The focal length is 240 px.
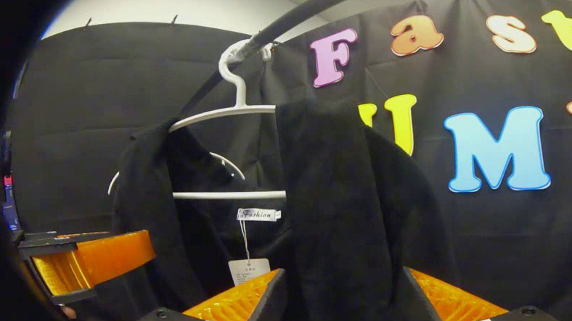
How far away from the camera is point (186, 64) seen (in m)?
1.413

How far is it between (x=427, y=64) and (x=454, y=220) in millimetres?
648

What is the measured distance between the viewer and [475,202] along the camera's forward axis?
50.9 centimetres

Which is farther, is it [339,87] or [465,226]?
[339,87]

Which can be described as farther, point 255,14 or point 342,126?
point 255,14

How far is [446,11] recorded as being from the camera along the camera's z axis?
0.610 metres

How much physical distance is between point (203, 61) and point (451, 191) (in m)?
1.794

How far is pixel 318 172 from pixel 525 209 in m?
0.681

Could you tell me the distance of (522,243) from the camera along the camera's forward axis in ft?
1.196

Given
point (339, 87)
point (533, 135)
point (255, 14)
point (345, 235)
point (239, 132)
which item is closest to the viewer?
point (345, 235)

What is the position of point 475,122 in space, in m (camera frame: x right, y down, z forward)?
(0.578, -0.154, 0.535)

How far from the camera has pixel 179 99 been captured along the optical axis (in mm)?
1369

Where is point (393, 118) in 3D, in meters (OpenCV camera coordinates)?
(0.379, -0.180, 0.762)

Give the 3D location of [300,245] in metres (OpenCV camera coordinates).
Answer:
(0.011, 0.095, 0.216)

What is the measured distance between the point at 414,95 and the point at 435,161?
0.954 ft

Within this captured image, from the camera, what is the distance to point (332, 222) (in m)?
0.209

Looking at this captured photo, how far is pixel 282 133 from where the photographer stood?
8.93 inches

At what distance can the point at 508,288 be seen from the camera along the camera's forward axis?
35.6cm

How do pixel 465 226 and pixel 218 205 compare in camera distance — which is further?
pixel 465 226

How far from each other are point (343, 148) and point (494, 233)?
64.9 centimetres

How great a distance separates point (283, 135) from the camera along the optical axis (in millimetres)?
226

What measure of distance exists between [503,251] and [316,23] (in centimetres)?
302.9

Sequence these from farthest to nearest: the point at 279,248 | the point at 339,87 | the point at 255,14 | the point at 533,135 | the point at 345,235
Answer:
the point at 255,14 → the point at 339,87 → the point at 533,135 → the point at 279,248 → the point at 345,235
